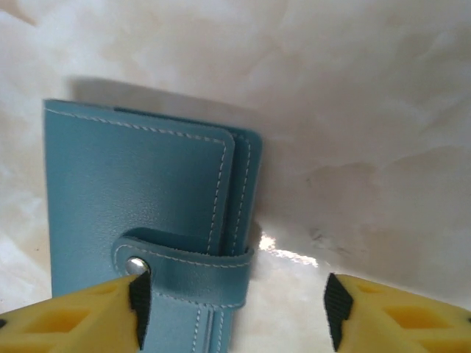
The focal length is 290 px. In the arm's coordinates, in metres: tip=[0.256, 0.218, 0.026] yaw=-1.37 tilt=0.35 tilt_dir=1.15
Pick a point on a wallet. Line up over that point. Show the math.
Wallet: pixel (154, 189)
Going straight down, the gripper lands at: (242, 278)
Offset right in the image ≈ -0.031 m
Offset up in the image ≈ 0.030 m
Image right, in the arm's axes = (cos(yaw), sin(yaw)) = (cos(-1.37), sin(-1.37)) = (0.199, -0.980)
Image up, in the arm's axes = (-sin(yaw), cos(yaw)) = (0.980, 0.199)
Move = offset right × image right + offset up × image up = -0.031 × (0.199, -0.980) + 0.030 × (0.980, 0.199) = (0.023, 0.036) m
Goal = tip + move = (0.256, 0.218) + (0.023, 0.036) = (0.279, 0.254) m
Distance to move = √(0.023² + 0.036²) = 0.043 m
Already lined up (within 0.02 m)? 0.043 ≥ 0.02, so no
